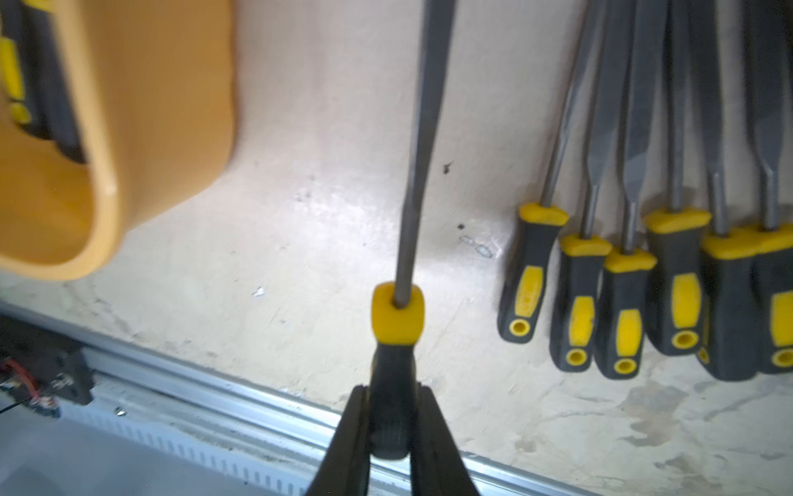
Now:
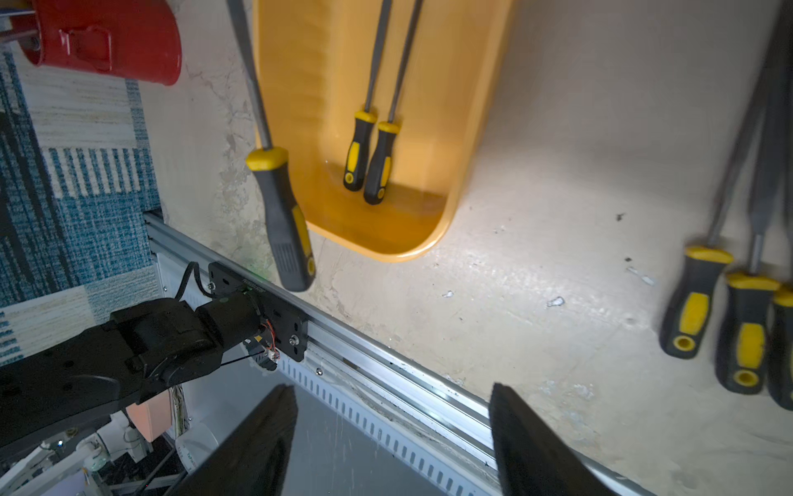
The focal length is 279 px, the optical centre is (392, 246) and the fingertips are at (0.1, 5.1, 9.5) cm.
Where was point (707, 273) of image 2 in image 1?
[542, 239]
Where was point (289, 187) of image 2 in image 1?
out of view
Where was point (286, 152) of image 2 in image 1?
out of view
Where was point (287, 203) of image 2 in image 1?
out of view
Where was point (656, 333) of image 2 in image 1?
[495, 314]
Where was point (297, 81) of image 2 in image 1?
out of view
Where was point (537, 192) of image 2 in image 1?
[341, 135]
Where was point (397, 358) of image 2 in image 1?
[220, 378]
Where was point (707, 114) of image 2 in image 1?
[532, 5]
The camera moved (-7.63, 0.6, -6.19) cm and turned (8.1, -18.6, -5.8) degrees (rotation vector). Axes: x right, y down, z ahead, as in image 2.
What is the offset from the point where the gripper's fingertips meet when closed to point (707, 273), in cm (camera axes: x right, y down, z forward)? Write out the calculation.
Match in image 1: (542, 239)
Lens distortion: small
With the camera's turn undone = (542, 239) rotated by (-8.1, 18.6, 5.8) degrees = (690, 308)
Shift in y = 308 - 273 = 35 px
Pixels from centre = 308 - 246 = 62 px
Depth = (focal length × move down - pixels from centre × move ahead) / shift = (279 × 0.6 - 62 × (-6.19)) / 35 = (167.4 - (-383.78)) / 35 = 551.18 / 35 = 15.7 cm
Right of the camera ≈ 17.9 cm
Down from the camera ≈ 1.4 cm
Offset = (right, down, depth) - fingertips = (17.9, 1.4, 15.7) - (0.1, 5.1, 9.5) = (17.8, -3.7, 6.2) cm
If I closed now, would that point be between the fingertips? no
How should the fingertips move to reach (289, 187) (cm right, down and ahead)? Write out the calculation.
Match in image 1: out of view, so can't triangulate
Depth by eye ≈ 11.8 cm
Right of the camera ≈ -4.3 cm
Down from the camera ≈ -2.3 cm
Offset = (right, down, depth) - fingertips = (-4.3, -2.3, 11.8) - (0.1, 5.1, 9.5) = (-4.4, -7.4, 2.3) cm
If I closed now, would that point be between the fingertips? no
